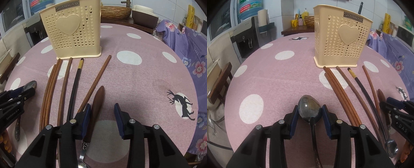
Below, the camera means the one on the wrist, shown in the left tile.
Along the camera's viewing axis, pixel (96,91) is 14.7 centimeters out.
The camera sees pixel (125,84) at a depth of 15.6 centimeters.
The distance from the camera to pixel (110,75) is 17.0 centimeters.
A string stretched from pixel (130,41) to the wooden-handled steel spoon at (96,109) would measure 28.4 centimeters.
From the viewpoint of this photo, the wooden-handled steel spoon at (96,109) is 12.1 centimeters away.
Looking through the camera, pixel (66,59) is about 20.8 centimeters away.
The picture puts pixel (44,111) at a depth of 11.7 centimeters.
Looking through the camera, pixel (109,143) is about 9.5 centimeters away.
